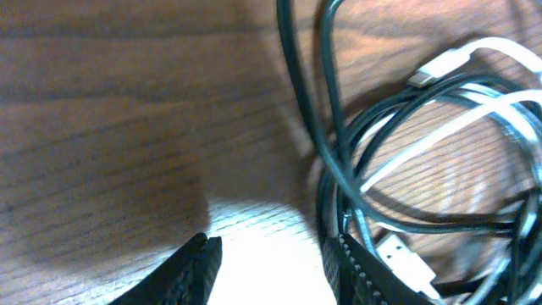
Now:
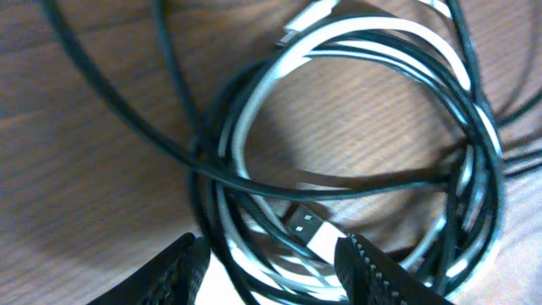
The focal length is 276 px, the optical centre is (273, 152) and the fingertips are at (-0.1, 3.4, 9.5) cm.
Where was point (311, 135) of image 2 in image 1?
[409, 170]
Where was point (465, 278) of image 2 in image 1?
out of view
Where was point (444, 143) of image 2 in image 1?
[507, 194]
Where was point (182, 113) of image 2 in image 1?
[301, 132]
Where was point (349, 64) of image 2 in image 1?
[461, 112]
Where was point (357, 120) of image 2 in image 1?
[448, 163]
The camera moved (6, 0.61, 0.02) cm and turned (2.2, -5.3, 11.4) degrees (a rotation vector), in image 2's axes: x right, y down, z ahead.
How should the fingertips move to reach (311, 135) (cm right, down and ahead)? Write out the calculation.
Same point in image 1: (409, 170)
Lens distortion: small
Corrected for the turn = (409, 170) rotated by (-2.2, 5.3, -11.4) degrees = (444, 150)
Shift in x = 444 - 311 = 133 px
Pixels from centre = 444 - 273 = 171 px
Depth = (focal length × move right - pixels from centre × move ahead) / shift = (276 × 6 - 171 × 0.02) / 133 = (1656 - 3.42) / 133 = 1652.58 / 133 = 12.4 cm
Right of the camera = (x - centre x) × depth / focal length = (311 - 273) × 12.4 / 276 = 1.7 cm
Down from the camera = (y - centre y) × depth / focal length = (135 - 152) × 12.4 / 276 = -0.8 cm
Offset = (right, down, depth) - fingertips = (1.7, -0.8, 12.4) - (-0.1, 3.4, 9.5) = (1.8, -4.2, 2.9) cm
Would closing now pinch that exact spot? no
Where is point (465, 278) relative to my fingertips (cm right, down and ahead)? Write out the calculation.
Same point in image 1: out of view, so can't triangulate
Depth ≈ 11.6 cm
Right of the camera = (x - centre x) × depth / focal length = (465 - 273) × 11.6 / 276 = 8.1 cm
Down from the camera = (y - centre y) × depth / focal length = (278 - 152) × 11.6 / 276 = 5.3 cm
Offset = (right, down, depth) - fingertips = (8.1, 5.3, 11.6) - (-0.1, 3.4, 9.5) = (8.2, 1.9, 2.1) cm
Would closing now pinch that exact spot? no
